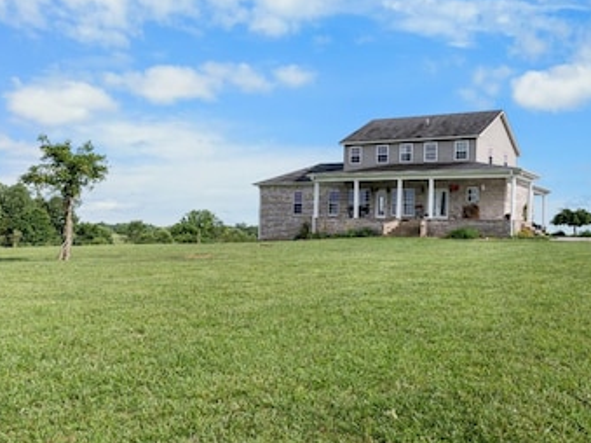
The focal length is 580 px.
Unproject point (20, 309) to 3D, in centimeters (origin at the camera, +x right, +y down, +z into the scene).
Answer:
(-356, 116, 821)

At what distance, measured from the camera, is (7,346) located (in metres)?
6.01

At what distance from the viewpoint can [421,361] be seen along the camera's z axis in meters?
4.83

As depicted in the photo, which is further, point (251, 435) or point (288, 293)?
point (288, 293)

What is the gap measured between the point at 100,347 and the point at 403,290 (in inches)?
174

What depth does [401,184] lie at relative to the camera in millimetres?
29742

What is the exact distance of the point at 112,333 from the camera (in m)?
6.37

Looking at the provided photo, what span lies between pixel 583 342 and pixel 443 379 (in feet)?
5.79

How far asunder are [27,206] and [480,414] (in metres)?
64.5

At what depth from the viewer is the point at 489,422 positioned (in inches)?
140

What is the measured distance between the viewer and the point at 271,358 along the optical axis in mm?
5133

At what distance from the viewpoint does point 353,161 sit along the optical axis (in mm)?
34348

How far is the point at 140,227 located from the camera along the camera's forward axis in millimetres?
44753

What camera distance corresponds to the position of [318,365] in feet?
15.9

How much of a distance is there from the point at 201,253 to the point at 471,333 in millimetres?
14123

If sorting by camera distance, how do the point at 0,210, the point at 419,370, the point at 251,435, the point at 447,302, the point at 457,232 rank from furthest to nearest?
the point at 0,210 → the point at 457,232 → the point at 447,302 → the point at 419,370 → the point at 251,435

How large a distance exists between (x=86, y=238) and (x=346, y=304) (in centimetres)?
3949

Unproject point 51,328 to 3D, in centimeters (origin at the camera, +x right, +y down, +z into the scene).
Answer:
(-262, 118, 678)

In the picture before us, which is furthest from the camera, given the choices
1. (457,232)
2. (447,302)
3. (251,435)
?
(457,232)

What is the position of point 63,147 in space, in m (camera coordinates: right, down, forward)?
(-6.32, -2.06, 17.15)

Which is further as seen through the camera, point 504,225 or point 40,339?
point 504,225

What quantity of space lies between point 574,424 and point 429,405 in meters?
0.93

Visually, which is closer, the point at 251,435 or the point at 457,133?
the point at 251,435
